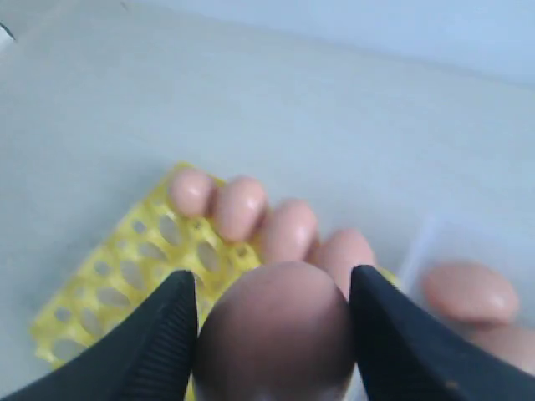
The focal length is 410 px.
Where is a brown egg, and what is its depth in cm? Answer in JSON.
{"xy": [276, 338], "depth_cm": 9.2}
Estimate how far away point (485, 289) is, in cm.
27.1
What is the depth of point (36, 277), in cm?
40.4
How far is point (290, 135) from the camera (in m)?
0.44
